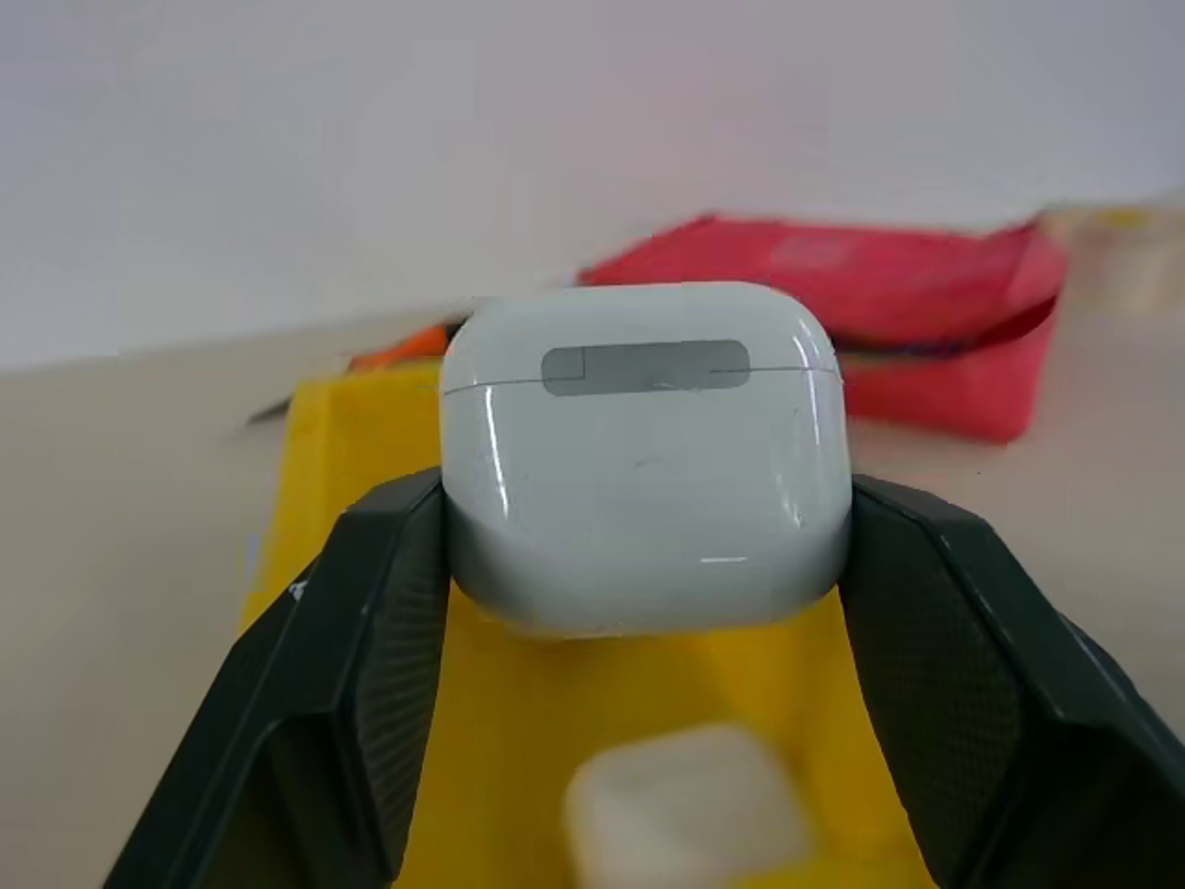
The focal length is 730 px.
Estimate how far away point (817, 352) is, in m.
0.092
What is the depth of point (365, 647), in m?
0.062
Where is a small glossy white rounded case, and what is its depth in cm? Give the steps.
Location: (643, 443)
Edges: (442, 469), (845, 449)
Size in the image = √((845 - 442)² + (469 - 449)²) = 403 px
Actual size ≈ 5.0 cm
Distance = focal length × actual size / size in the image = 730 × 5.0 / 403 = 9.1 cm
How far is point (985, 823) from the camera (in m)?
0.063
